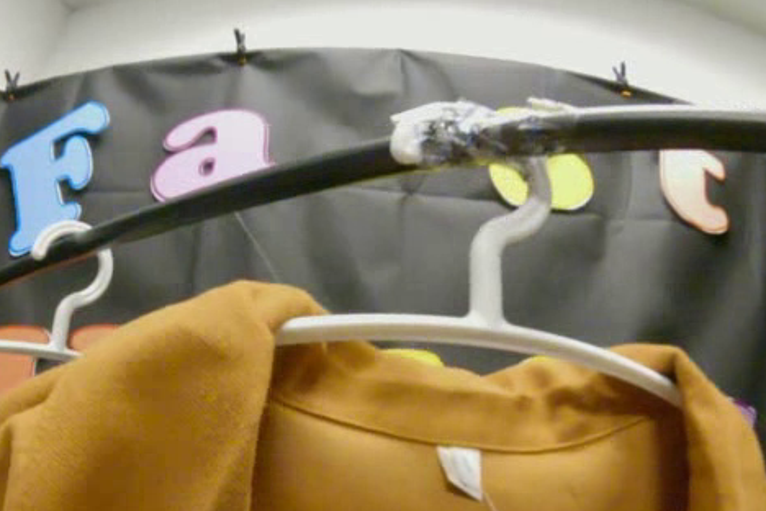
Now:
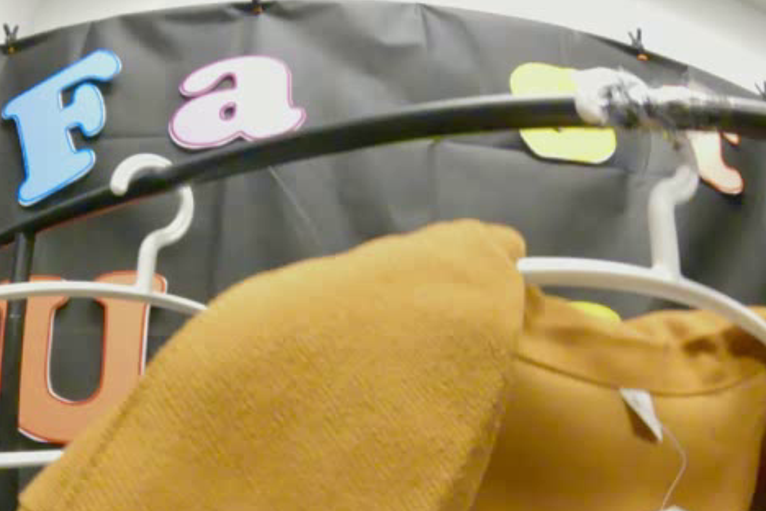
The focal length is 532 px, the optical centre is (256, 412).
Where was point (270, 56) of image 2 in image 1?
[250, 109]
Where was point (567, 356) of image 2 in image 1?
[379, 411]
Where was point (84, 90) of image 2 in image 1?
[74, 143]
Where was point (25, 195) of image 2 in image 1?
[14, 246]
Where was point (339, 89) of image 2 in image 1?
[314, 141]
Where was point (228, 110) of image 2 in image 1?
[207, 165]
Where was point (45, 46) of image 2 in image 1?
[42, 95]
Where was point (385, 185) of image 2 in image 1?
[353, 241]
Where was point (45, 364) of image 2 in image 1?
hidden
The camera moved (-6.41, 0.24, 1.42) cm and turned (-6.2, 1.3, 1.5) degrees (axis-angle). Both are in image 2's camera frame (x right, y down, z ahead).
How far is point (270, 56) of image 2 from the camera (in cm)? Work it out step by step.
Match in image 1: (250, 109)
Lens distortion: too large to triangulate
Estimated depth ≈ 67.5 cm
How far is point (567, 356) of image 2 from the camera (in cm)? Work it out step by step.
Match in image 1: (379, 411)
Lens distortion: too large to triangulate
Estimated depth ≈ 13.8 cm
